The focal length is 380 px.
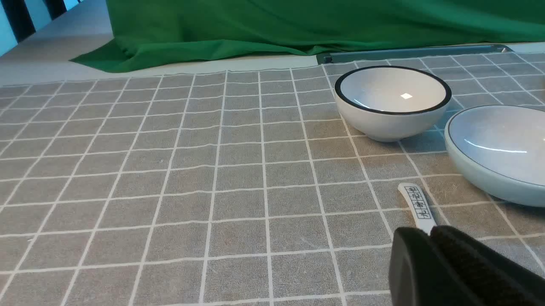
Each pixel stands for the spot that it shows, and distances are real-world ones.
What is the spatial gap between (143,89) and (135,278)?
0.338 m

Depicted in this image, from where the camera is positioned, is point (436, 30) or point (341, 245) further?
point (436, 30)

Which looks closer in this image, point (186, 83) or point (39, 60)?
point (186, 83)

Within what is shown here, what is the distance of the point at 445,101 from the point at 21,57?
0.693 metres

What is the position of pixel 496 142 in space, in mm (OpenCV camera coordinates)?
(227, -10, 392)

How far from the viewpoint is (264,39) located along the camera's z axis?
24.36 inches

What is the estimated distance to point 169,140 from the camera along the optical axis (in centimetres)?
44.1

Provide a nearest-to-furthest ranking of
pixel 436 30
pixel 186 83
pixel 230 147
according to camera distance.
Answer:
pixel 230 147 → pixel 186 83 → pixel 436 30

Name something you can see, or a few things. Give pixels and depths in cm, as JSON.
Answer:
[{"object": "pale bluish-white shallow bowl", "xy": [498, 149], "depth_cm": 38.9}]

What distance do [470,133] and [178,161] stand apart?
0.982 ft

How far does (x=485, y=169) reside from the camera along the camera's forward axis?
310mm

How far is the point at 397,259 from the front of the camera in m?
0.110

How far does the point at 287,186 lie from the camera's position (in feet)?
1.185

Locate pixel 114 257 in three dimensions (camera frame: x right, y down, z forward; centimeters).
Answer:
(-12.4, 8.2, 30.2)

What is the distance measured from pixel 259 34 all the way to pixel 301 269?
43.3cm

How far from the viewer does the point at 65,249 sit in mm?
312

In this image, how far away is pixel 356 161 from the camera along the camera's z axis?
0.386 metres

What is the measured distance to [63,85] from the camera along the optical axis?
1.908ft
